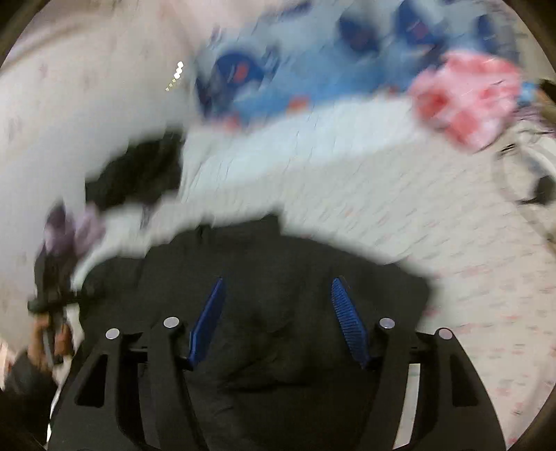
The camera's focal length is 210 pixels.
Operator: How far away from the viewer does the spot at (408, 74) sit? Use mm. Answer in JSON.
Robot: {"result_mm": 547}
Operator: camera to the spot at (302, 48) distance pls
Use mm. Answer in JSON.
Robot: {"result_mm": 676}
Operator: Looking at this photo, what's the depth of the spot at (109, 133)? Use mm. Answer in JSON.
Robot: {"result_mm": 832}
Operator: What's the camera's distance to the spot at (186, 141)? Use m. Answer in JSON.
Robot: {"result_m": 0.914}
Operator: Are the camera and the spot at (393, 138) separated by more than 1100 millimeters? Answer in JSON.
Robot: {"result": false}
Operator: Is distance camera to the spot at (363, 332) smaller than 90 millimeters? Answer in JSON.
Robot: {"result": true}
